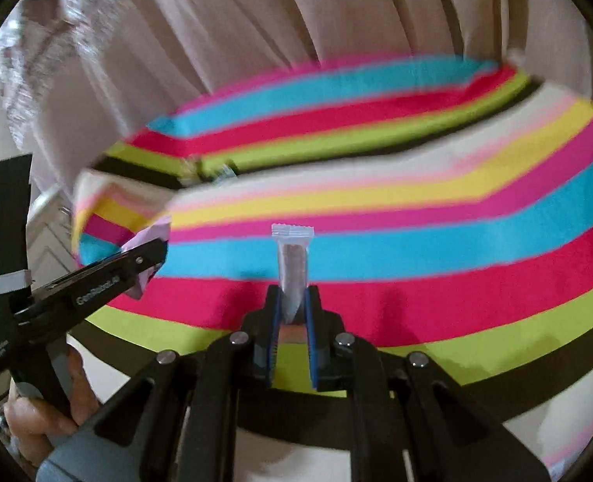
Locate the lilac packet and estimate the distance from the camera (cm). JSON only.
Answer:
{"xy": [150, 235], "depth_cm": 18.8}

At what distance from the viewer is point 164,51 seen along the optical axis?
0.377 m

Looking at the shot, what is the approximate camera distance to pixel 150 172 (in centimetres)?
46.6

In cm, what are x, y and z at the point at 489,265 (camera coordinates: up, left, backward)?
(-2.6, -18.8, -17.6)

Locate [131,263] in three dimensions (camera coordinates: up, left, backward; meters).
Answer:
(-0.015, 0.103, -0.123)

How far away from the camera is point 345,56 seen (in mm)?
355

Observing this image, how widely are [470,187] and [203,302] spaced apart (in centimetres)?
36.0

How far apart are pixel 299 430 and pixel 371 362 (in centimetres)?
11.8

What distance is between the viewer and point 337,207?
305 millimetres

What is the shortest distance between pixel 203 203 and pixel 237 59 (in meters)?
0.327

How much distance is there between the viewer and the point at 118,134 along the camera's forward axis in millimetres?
497

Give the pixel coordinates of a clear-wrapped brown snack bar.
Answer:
[293, 262]

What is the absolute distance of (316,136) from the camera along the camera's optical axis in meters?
0.428

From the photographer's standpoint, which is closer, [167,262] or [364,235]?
[364,235]

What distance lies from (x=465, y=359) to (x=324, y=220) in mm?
222

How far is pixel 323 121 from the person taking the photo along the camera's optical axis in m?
0.420

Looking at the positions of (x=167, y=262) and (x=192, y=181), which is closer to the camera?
(x=167, y=262)

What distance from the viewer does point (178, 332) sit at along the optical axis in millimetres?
237

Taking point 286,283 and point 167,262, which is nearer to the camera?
point 286,283
